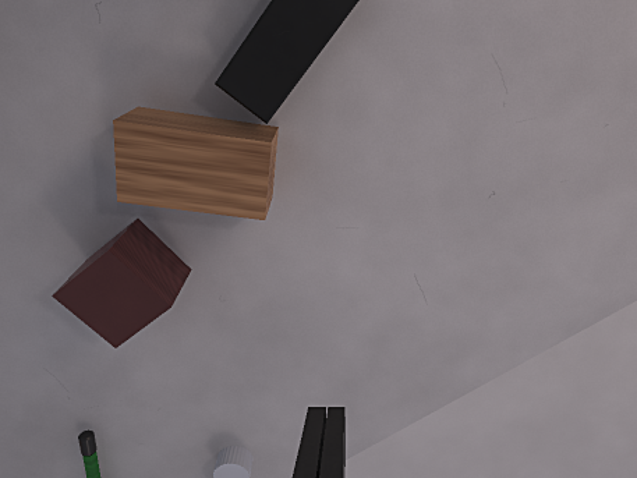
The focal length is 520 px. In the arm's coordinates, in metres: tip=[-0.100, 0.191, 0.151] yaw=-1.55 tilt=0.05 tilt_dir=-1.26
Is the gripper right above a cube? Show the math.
Cube: pixel (124, 284)
Going straight down, the gripper lands at: (332, 215)
Gap right in the image ≈ -0.089 m
Gap up in the image ≈ -0.016 m
Image right, in the arm's axes = (cos(yaw), sin(yaw)) = (cos(-1.55), sin(-1.55)) = (0.021, -1.000)
Image up, in the arm's axes = (-sin(yaw), cos(yaw)) = (1.000, 0.021)
Move = gap right × image right + gap up × image up = -0.089 × (0.021, -1.000) + (-0.016) × (1.000, 0.021) = (-0.018, 0.089) m
Goal = tip + move = (-0.100, 0.191) + (-0.018, 0.089) = (-0.118, 0.280) m
Length of the move = √((-0.018)² + 0.089²) = 0.091 m
Lined up (within 0.02 m)? 0.091 ≥ 0.02, so no
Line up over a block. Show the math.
Block: pixel (194, 163)
Going straight down, the gripper lands at: (332, 215)
Gap right in the image ≈ -0.054 m
Gap up in the image ≈ 0.035 m
Image right, in the arm's axes = (cos(yaw), sin(yaw)) = (cos(-1.55), sin(-1.55)) = (0.021, -1.000)
Image up, in the arm's axes = (-sin(yaw), cos(yaw)) = (1.000, 0.021)
Move = gap right × image right + gap up × image up = -0.054 × (0.021, -1.000) + 0.035 × (1.000, 0.021) = (0.034, 0.055) m
Goal = tip + move = (-0.100, 0.191) + (0.034, 0.055) = (-0.066, 0.246) m
Length of the move = √(0.034² + 0.055²) = 0.065 m
Lined up before moving (within 0.02 m)? 0.065 ≥ 0.02, so no
